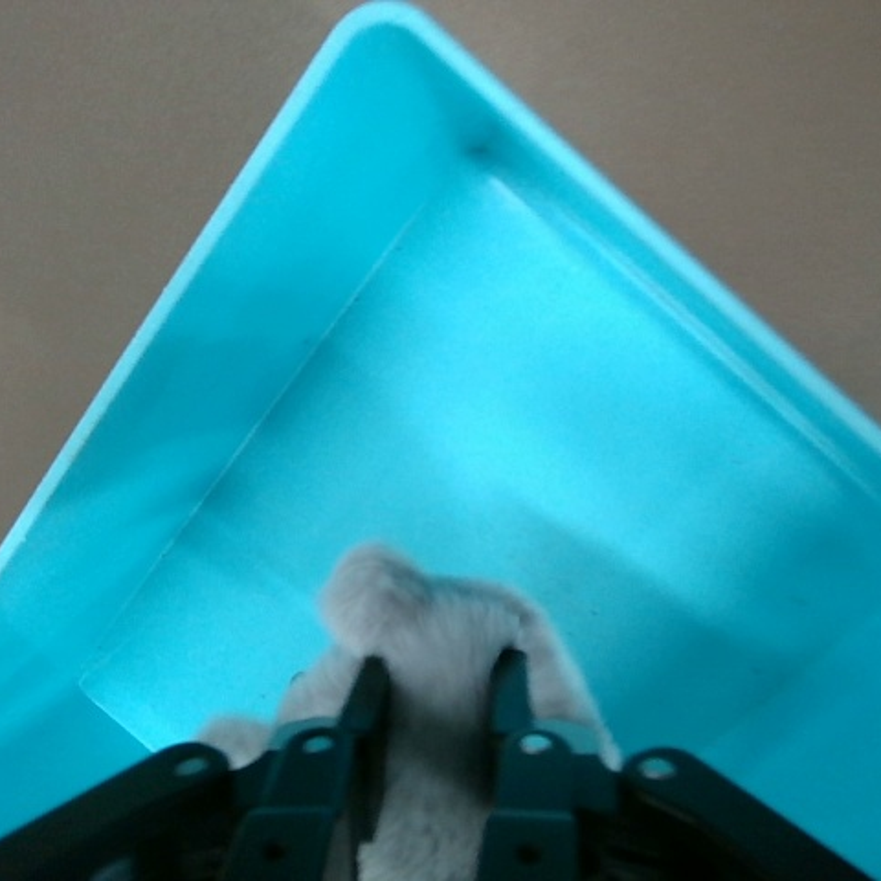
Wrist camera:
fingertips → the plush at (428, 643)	0.8 inches
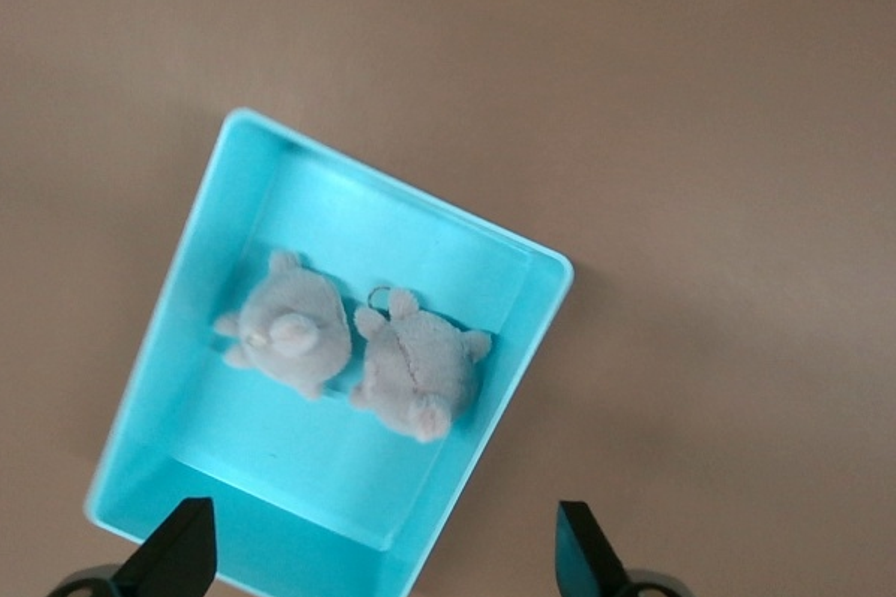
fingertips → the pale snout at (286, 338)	10.1 inches
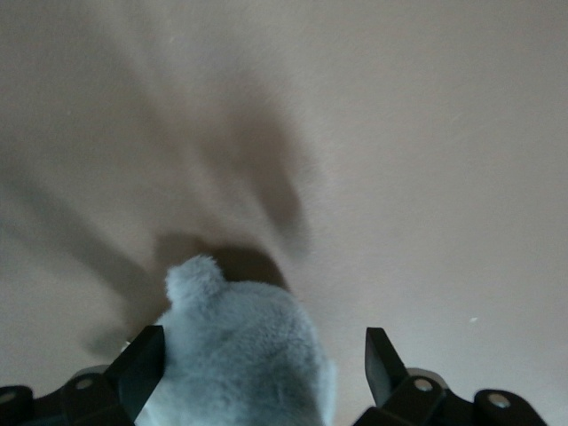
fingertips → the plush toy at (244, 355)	1.2 inches
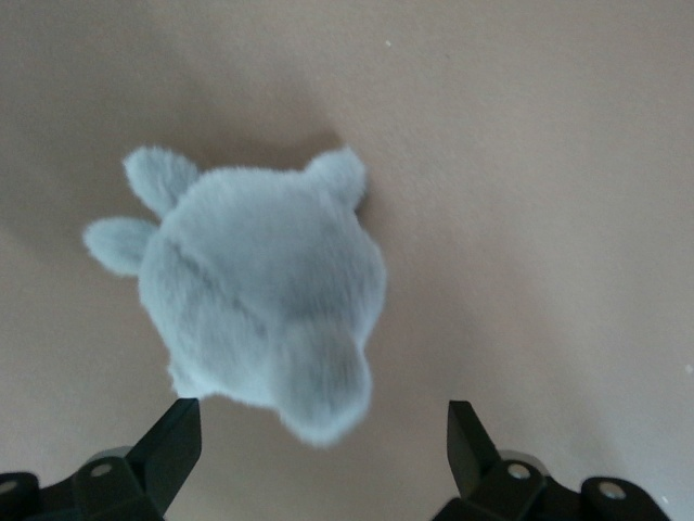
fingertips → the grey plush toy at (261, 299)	2.2 inches
